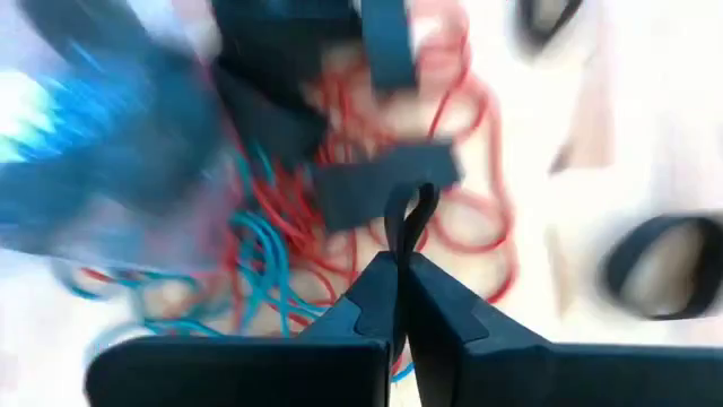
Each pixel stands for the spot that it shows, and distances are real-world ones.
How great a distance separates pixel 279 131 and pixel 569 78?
13.3 cm

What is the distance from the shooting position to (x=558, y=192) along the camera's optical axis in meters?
0.161

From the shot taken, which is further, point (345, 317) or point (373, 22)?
point (373, 22)

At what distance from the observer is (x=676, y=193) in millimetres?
157

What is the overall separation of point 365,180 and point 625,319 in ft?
0.413

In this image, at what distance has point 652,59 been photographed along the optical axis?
16.3cm

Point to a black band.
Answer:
(412, 218)

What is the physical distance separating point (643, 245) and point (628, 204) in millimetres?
21

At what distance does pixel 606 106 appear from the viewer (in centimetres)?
16.3

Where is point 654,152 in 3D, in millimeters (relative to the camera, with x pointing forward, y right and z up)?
(159, 128, 24)

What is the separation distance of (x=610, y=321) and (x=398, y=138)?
12.1 centimetres

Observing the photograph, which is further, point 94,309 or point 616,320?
point 94,309

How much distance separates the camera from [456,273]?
0.162 meters

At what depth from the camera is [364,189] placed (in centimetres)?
13.8

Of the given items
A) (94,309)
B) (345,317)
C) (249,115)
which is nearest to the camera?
(345,317)

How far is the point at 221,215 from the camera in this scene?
0.156 metres

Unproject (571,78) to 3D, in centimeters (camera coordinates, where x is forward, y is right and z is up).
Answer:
(16.6, 9.4, 5.9)

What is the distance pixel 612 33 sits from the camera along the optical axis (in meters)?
0.166
